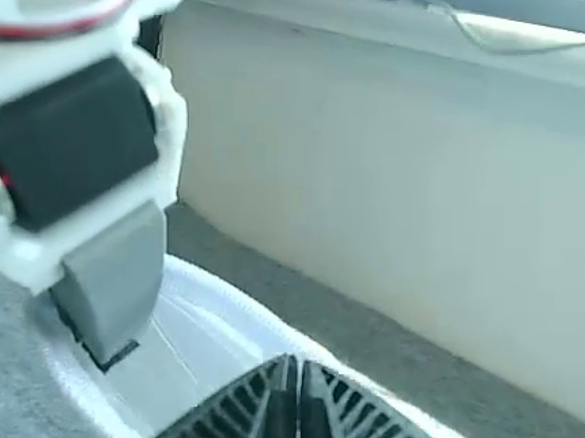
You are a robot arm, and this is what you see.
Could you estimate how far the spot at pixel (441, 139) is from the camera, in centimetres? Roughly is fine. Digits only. 49
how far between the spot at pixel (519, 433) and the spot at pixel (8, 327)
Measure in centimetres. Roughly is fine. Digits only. 37
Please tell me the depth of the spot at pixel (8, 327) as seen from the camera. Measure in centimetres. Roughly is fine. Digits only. 46
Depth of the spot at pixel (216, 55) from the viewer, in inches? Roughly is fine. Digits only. 26
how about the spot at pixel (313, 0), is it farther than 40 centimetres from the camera yep
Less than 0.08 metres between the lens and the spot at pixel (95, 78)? nope
